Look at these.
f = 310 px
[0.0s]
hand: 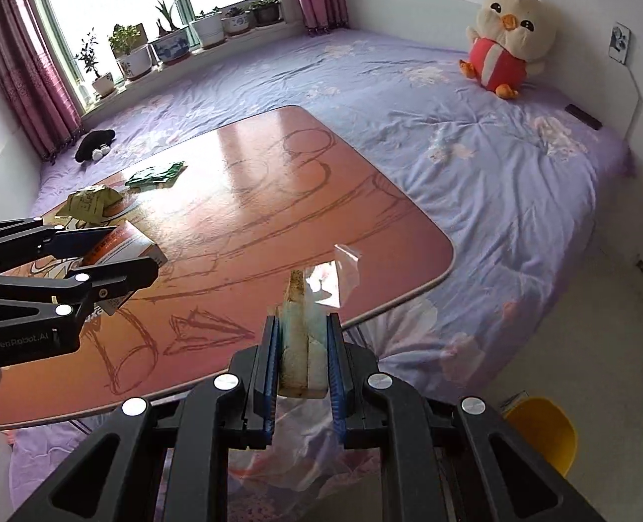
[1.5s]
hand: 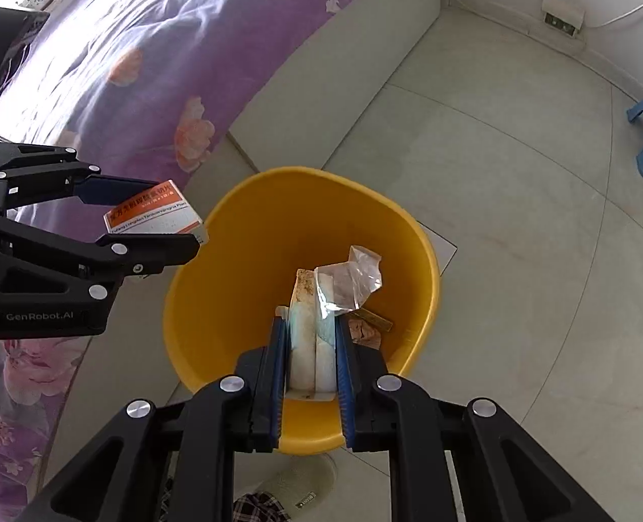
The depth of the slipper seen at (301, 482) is 481 millimeters.
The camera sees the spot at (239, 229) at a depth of 305 millimeters.
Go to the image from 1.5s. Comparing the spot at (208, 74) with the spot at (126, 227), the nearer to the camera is the spot at (126, 227).
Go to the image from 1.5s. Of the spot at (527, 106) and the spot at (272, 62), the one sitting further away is the spot at (527, 106).
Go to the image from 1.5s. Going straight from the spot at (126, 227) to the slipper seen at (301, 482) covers 559 millimeters.
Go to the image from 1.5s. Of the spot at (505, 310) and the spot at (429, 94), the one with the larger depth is the spot at (429, 94).
